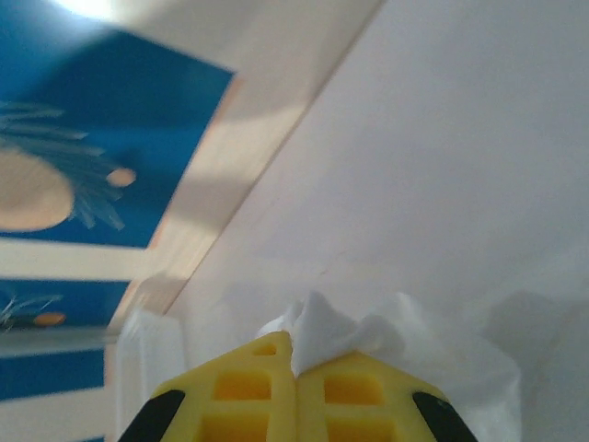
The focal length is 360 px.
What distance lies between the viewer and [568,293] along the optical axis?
256 millimetres

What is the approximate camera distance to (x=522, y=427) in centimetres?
26.9

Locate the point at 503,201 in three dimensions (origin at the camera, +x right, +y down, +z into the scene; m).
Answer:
(0.176, -0.017, 0.299)

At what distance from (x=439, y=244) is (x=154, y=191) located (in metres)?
0.446

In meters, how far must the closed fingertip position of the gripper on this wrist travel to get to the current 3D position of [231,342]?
0.596

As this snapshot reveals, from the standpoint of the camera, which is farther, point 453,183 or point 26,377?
point 26,377

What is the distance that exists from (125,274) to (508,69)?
0.748 meters

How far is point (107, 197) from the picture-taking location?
57.2cm

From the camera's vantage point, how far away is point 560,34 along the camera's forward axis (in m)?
0.279

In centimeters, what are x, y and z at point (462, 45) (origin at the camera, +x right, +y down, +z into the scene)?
(16.4, -16.9, 34.5)

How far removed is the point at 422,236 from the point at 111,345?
0.904 metres

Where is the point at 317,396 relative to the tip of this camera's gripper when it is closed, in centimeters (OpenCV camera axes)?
(0.3, -0.2, -3.0)

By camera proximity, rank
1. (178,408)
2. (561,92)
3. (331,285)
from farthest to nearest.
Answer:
(331,285) → (561,92) → (178,408)

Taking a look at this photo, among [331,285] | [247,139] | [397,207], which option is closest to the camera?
[397,207]

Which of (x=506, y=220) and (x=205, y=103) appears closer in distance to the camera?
(x=506, y=220)

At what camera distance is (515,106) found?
0.981 ft

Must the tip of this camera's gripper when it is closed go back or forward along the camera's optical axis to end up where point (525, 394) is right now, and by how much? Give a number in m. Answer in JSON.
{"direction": "forward", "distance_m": 0.176}

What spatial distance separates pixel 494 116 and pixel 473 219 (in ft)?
0.301

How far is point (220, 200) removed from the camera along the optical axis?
651 millimetres

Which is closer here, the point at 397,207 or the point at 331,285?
the point at 397,207

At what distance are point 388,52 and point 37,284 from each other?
2.477ft

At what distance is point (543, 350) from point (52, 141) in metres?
0.573

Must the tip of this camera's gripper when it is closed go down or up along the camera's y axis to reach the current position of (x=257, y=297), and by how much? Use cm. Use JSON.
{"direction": "down", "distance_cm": 9.3}

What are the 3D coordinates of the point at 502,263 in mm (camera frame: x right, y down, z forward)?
(172, 35, 294)

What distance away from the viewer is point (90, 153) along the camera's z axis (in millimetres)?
498

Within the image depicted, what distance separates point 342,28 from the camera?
45.0cm

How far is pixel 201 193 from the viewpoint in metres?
0.625
